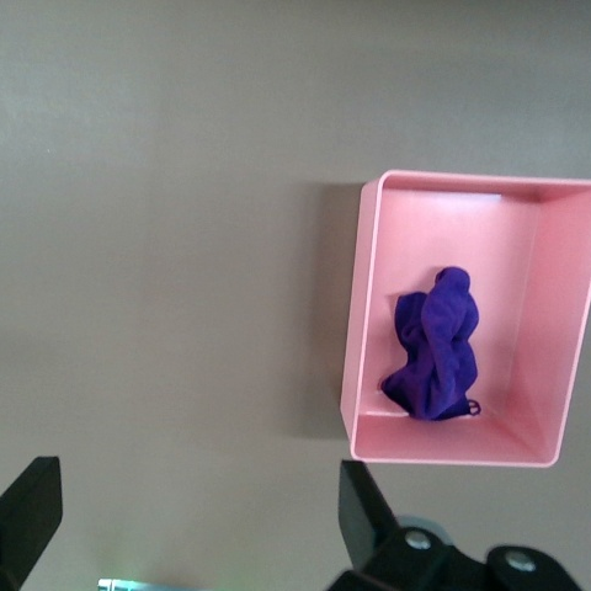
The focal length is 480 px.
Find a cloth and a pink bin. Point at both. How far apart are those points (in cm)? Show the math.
Cloth: at (437, 345), depth: about 54.8 cm
Pink bin: at (565, 308), depth: about 52.8 cm
Difference across the image: about 14.3 cm
Depth difference = 54.8 - 52.8 = 2.0 cm
Distance = sqrt(difference across the image^2 + depth difference^2) = sqrt(14.3^2 + 2.0^2) = 14.4 cm
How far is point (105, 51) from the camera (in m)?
0.539
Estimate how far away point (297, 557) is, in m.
0.683
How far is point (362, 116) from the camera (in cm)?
55.5
